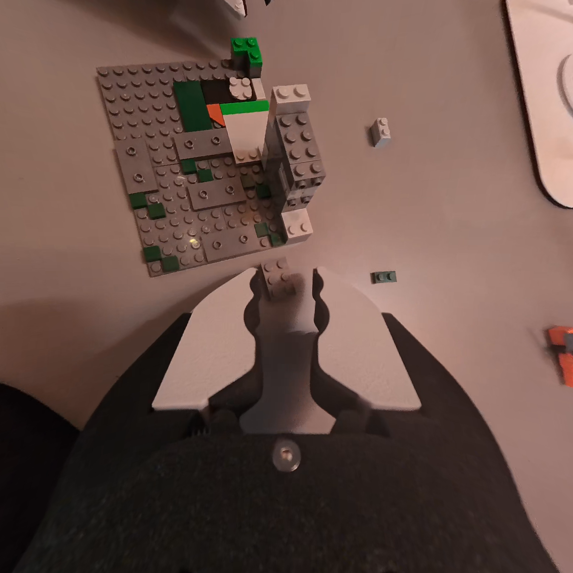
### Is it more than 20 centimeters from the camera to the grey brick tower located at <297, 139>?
No.

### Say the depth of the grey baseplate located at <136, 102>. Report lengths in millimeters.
Roughly 146 millimeters.

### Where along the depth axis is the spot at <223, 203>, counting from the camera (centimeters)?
Roughly 14.7 centimeters.

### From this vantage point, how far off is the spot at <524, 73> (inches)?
Roughly 8.4 inches.

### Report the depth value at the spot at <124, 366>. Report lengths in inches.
Roughly 5.2 inches.

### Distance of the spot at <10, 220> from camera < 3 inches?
No.

